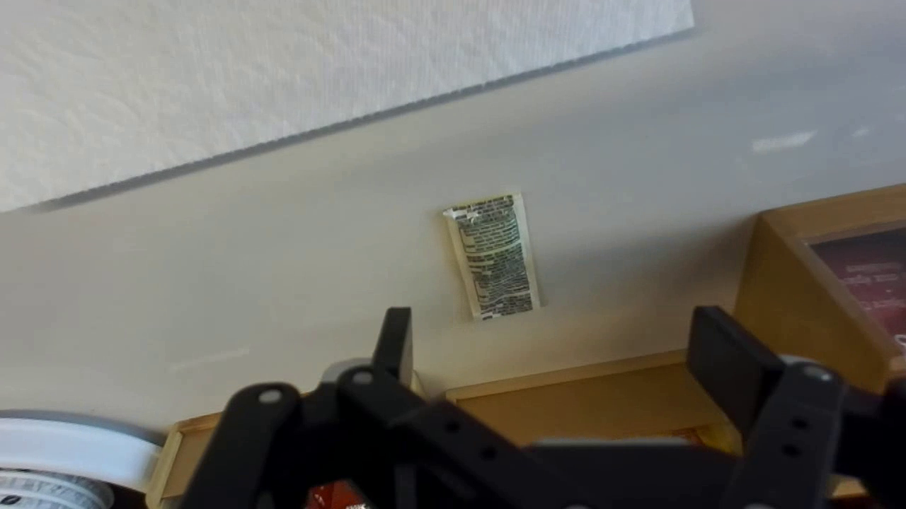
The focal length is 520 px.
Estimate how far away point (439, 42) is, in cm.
18.1
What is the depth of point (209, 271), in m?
0.255
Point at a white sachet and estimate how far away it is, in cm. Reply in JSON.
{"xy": [493, 257], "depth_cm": 25.8}
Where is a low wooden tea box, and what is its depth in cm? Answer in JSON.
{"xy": [786, 304], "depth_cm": 24.3}
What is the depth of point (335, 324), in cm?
28.8
